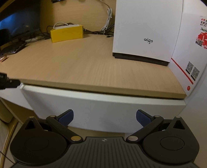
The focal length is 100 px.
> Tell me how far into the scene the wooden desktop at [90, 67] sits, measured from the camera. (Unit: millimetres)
247 millimetres.
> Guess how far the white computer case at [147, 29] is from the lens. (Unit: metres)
0.221 metres.
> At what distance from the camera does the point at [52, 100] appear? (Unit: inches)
8.3 inches.
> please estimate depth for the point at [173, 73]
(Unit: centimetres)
25.3 centimetres.
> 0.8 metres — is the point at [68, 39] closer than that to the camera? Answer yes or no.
Yes.
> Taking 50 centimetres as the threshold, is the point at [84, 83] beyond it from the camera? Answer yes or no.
No.
